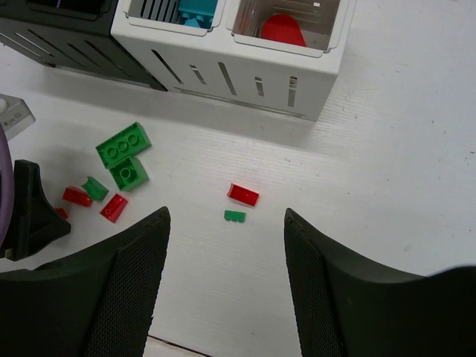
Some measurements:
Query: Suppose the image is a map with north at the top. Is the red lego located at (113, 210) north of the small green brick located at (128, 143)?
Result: no
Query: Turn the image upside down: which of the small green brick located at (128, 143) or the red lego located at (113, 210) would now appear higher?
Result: the red lego
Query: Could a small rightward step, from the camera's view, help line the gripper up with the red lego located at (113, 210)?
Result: no
